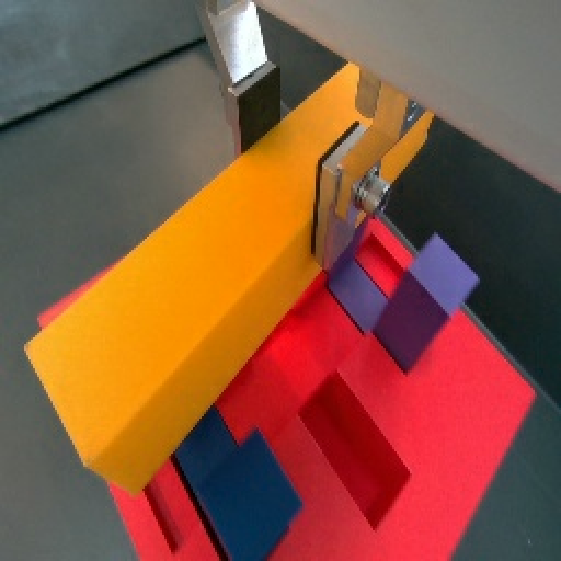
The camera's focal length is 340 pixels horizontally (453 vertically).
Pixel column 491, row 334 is 0.000 m above the table.
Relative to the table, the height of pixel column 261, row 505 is 0.108 m.
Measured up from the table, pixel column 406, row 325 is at 0.081 m.
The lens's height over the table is 0.253 m.
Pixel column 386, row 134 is 0.188 m above the table.
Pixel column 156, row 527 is 0.055 m above the table.
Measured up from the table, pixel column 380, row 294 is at 0.044 m.
